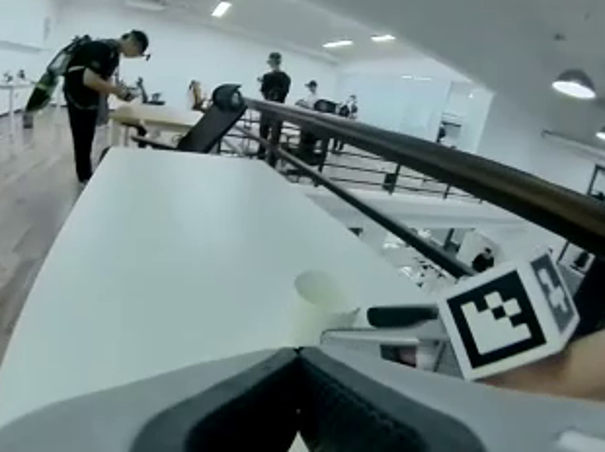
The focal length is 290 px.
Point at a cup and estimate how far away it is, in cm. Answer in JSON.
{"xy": [326, 312], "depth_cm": 28.7}
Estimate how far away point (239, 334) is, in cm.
33.1
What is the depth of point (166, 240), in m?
0.488
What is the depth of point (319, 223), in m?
0.716
